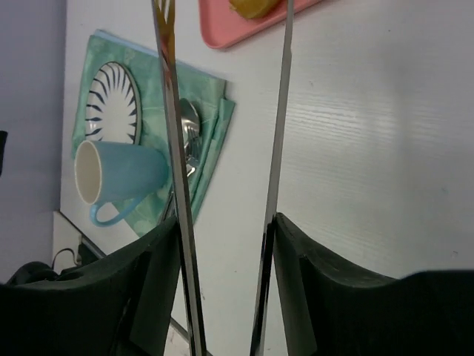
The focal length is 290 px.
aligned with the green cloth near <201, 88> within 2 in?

No.

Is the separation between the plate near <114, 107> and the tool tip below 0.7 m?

Yes.

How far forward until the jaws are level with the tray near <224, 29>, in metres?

0.27 m.

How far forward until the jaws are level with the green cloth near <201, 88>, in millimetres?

226 mm.

